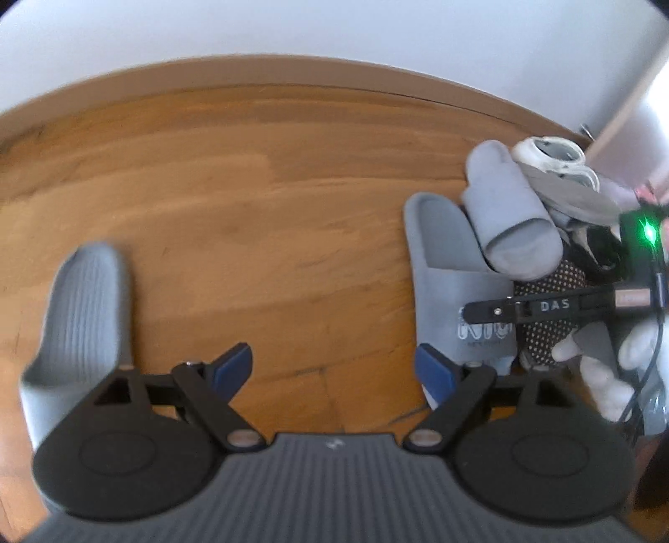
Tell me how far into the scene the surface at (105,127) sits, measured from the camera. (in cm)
Maybe 28.1 centimetres.
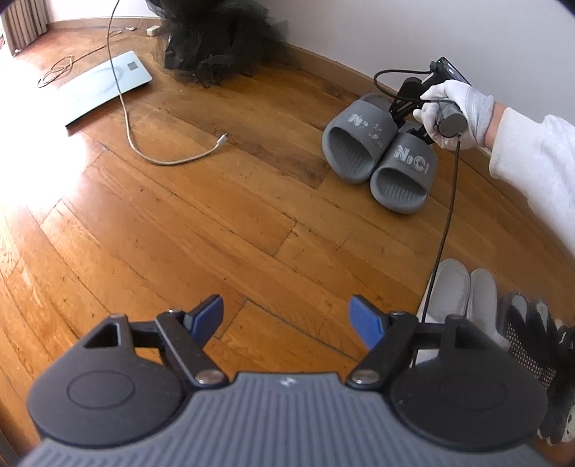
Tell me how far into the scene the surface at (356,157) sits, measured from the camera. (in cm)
Maybe 38.9 centimetres.
